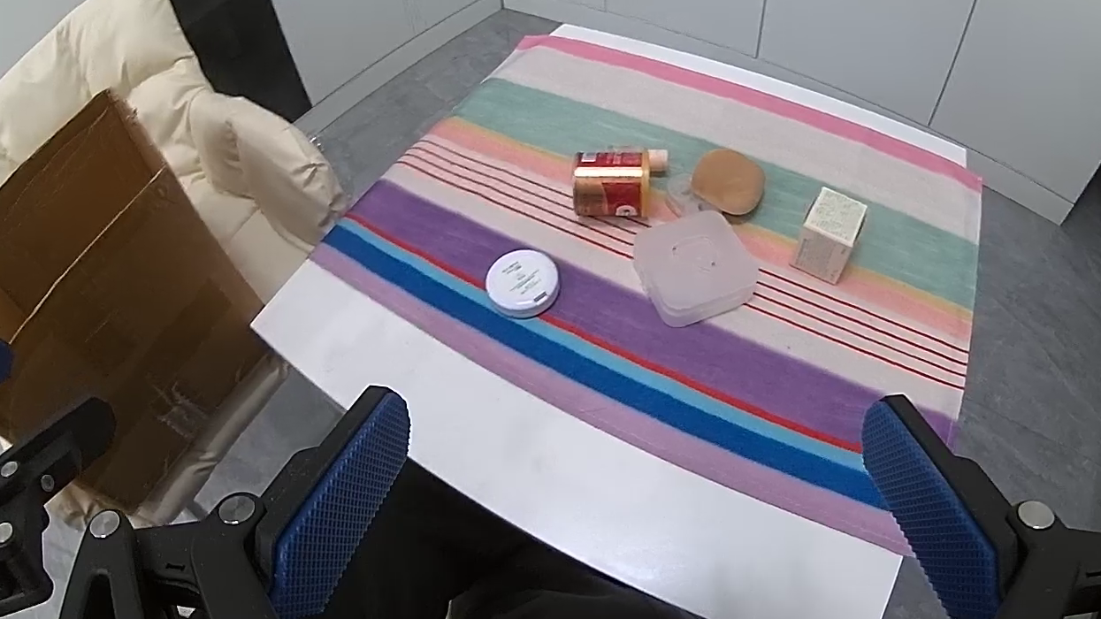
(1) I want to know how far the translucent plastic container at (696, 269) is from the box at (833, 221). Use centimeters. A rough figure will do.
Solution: roughly 11 cm
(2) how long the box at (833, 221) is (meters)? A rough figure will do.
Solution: 0.07 m or so.
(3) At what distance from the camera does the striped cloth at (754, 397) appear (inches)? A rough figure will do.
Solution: 14 in, roughly.
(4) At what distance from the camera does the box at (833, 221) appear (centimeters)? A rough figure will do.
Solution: Roughly 40 cm.
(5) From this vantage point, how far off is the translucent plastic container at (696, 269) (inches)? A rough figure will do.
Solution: The depth is 17 in.
